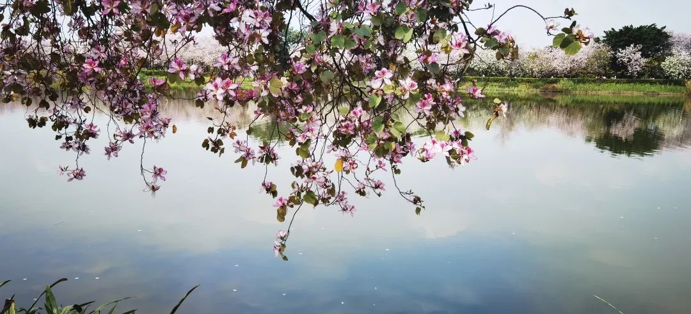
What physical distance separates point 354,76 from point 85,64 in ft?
4.77

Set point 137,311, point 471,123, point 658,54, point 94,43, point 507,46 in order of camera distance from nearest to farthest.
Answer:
point 507,46 → point 94,43 → point 137,311 → point 471,123 → point 658,54

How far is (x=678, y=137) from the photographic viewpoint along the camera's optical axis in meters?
13.3

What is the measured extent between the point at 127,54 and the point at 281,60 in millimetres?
1275

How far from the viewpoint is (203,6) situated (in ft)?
6.68

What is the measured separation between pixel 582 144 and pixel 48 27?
11.6 metres

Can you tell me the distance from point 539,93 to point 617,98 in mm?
5159

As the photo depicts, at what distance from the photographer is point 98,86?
307 centimetres

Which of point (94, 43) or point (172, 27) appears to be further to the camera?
point (94, 43)

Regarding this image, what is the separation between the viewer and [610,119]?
17172 mm

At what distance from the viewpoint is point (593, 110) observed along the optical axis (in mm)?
20766

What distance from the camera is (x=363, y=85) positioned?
2.63 metres

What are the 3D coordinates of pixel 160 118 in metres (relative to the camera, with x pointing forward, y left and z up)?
(3.17, 1.05, 0.22)

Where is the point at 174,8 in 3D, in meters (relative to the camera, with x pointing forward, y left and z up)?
(2.06, 0.64, 0.55)

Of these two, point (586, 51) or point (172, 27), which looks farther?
point (586, 51)

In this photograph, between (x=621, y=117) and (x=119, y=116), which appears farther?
(x=621, y=117)

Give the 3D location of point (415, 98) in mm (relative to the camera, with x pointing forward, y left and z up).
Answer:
(2137, -270, 227)

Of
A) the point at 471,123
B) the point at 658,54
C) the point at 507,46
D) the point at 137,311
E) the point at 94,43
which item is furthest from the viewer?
the point at 658,54

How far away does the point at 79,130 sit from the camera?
136 inches

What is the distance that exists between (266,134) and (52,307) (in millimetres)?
9810

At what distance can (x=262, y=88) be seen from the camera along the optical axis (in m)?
2.18

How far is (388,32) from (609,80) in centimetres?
3888

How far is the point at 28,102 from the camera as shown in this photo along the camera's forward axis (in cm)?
316
